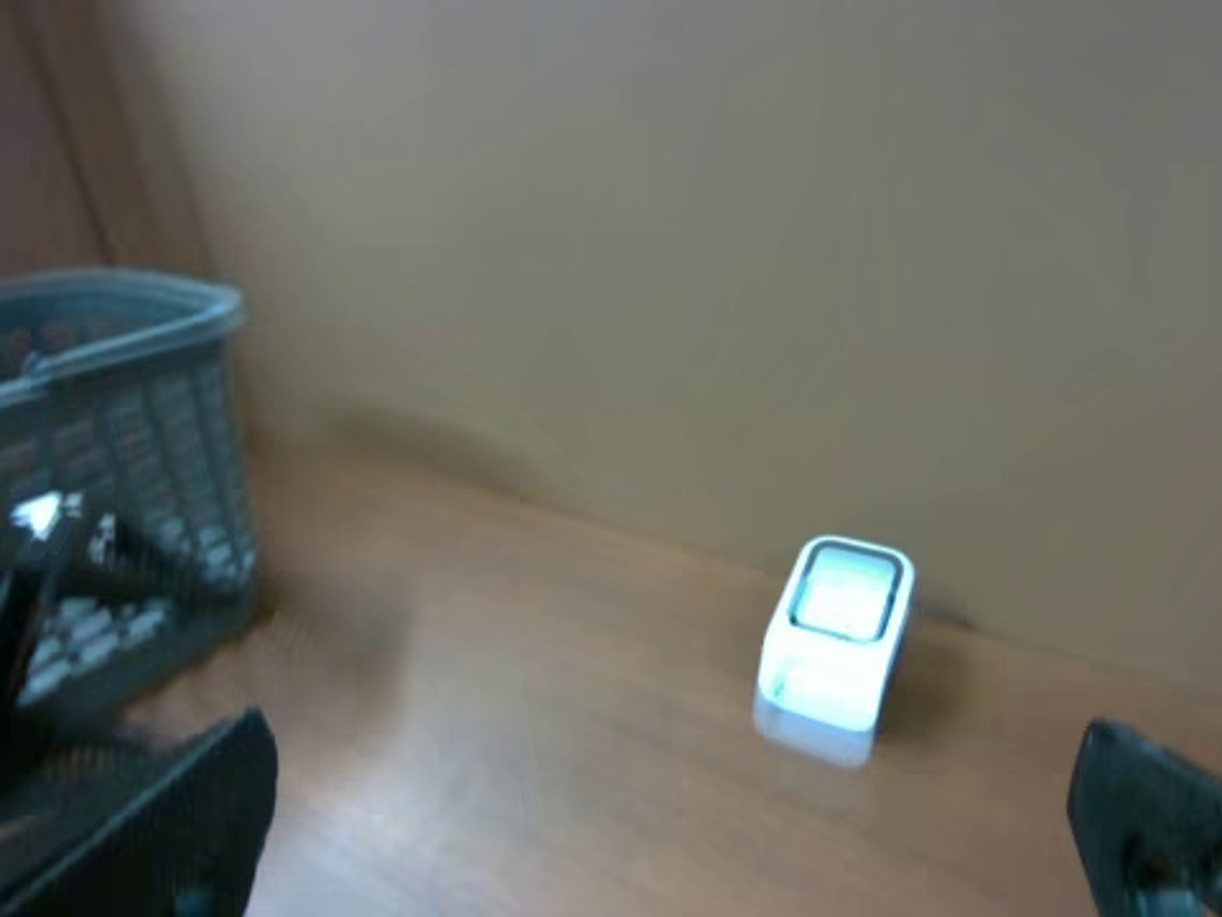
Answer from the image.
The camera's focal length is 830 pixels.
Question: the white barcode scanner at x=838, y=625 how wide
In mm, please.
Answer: The true width of the white barcode scanner at x=838, y=625 is 89 millimetres.

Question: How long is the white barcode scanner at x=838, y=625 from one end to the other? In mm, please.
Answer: Measured end to end, the white barcode scanner at x=838, y=625 is approximately 159 millimetres.

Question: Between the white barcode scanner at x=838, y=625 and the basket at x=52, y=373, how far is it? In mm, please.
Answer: As the crow flies, the basket at x=52, y=373 to the white barcode scanner at x=838, y=625 is 556 millimetres.

